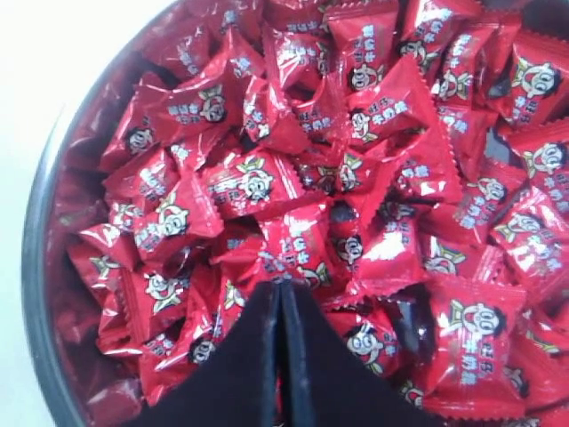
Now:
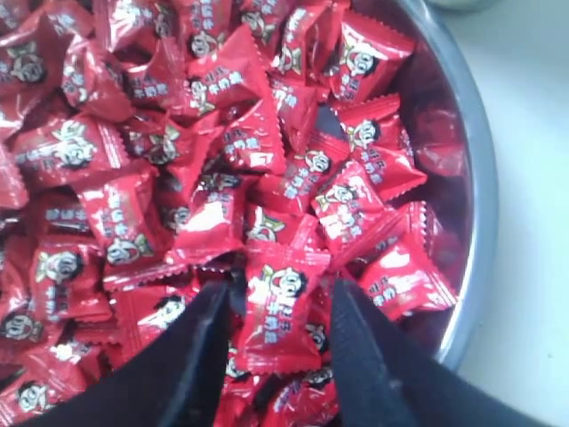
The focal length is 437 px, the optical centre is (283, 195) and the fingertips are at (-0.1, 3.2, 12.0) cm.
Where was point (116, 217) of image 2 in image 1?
[299, 246]
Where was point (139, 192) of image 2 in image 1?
[319, 221]
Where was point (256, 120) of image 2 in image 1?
[426, 148]
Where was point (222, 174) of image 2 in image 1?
[396, 203]
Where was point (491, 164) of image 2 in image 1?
out of view
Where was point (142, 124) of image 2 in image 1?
[311, 157]
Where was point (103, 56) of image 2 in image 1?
[282, 93]
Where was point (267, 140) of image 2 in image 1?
[438, 167]
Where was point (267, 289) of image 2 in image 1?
[459, 325]
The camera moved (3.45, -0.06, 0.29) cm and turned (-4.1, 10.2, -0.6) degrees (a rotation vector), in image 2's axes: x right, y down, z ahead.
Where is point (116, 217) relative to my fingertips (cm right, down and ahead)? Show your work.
Match in image 1: (299, 246)
Lens distortion: small
Corrected for the turn = (299, 246) rotated by (4.1, -10.2, 0.6) degrees = (221, 215)
Disparity in x = 221 - 116 = 105 px
Pixels from centre = 221 - 283 = -62 px
Depth = (focal length * move right - pixels from centre * move ahead) / disparity = (437 * 3.45 - (-62) * 0.29) / 105 = (1507.65 - (-17.98)) / 105 = 1525.63 / 105 = 14.5 cm
Right of the camera = (x - centre x) * depth / focal length = (116 - 283) * 14.5 / 437 = -5.5 cm
Down from the camera = (y - centre y) * depth / focal length = (217 - 195) * 14.5 / 437 = 0.7 cm
From the fingertips = (right, down, depth) - fingertips = (-5.5, 0.7, 14.5) - (-0.1, 3.2, 12.0) = (-5.4, -2.5, 2.5) cm
If I closed now, would that point be between the fingertips? no
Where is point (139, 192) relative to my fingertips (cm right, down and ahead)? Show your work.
Match in image 1: (319, 221)
Lens distortion: small
Corrected for the turn = (319, 221) rotated by (4.1, -10.2, 0.6) degrees = (241, 190)
Disparity in x = 241 - 139 = 102 px
Pixels from centre = 241 - 283 = -42 px
Depth = (focal length * move right - pixels from centre * move ahead) / disparity = (437 * 3.45 - (-42) * 0.29) / 102 = (1507.65 - (-12.18)) / 102 = 1519.83 / 102 = 14.9 cm
Right of the camera = (x - centre x) * depth / focal length = (139 - 283) * 14.9 / 437 = -4.9 cm
Down from the camera = (y - centre y) * depth / focal length = (192 - 195) * 14.9 / 437 = -0.1 cm
From the fingertips = (right, down, depth) - fingertips = (-4.9, -0.1, 14.9) - (-0.1, 3.2, 12.0) = (-4.8, -3.3, 2.9) cm
If I closed now, would that point be between the fingertips? no
